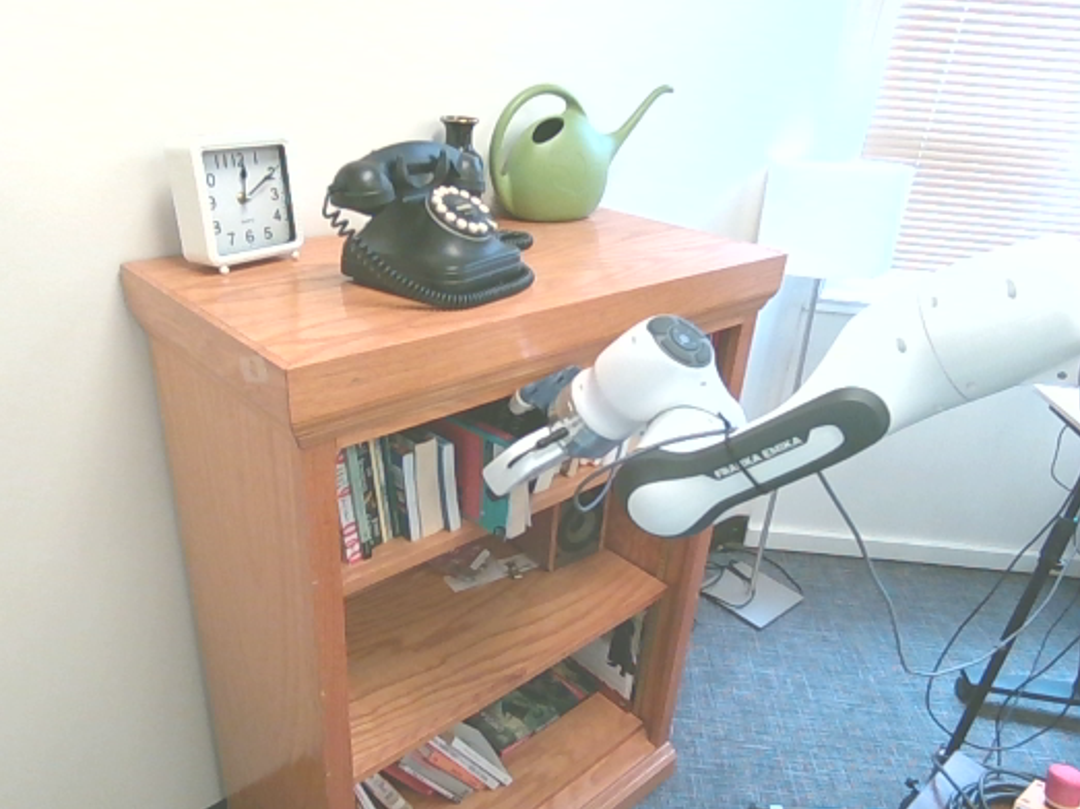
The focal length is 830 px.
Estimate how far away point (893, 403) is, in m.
0.667
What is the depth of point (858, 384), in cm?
66.8
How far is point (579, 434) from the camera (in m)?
0.877
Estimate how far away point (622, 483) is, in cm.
79.1
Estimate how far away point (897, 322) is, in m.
0.663
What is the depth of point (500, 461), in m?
0.891
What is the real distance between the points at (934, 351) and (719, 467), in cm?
18.9
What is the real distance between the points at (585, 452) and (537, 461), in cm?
5.7
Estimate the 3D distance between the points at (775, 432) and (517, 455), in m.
0.275
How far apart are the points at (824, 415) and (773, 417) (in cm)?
4.3
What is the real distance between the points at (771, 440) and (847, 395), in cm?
7.0
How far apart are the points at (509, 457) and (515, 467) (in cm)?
1.3
